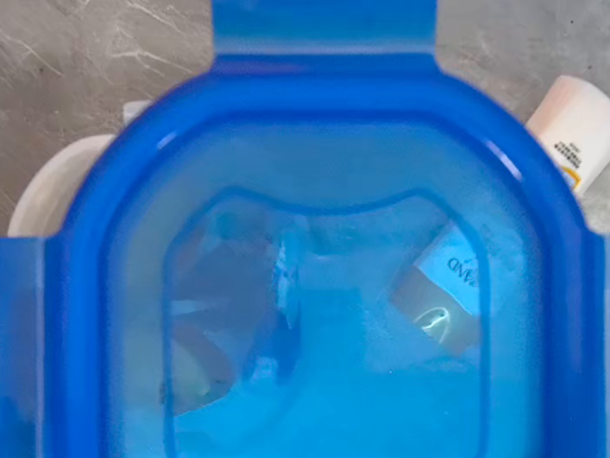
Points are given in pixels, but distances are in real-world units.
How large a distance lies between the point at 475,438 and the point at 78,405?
0.185 feet

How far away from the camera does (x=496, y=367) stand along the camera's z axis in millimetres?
79

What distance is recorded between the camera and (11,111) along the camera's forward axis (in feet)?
0.987

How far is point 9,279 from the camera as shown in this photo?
3.28 inches

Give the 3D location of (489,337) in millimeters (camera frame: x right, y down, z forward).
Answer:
(26, 14, 79)

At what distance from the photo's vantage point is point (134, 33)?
29.8cm

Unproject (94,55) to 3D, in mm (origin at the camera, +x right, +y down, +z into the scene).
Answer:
(-100, -75, 299)

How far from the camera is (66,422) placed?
0.265 feet

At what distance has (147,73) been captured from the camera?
0.296m

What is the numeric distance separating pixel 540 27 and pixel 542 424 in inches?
9.47

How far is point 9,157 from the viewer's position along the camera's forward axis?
0.980ft

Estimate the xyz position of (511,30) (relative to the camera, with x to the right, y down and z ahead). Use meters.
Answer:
(0.096, -0.083, 0.280)

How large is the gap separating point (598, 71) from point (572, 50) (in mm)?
15

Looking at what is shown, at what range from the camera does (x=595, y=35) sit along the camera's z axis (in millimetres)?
276

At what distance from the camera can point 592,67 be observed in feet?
0.901
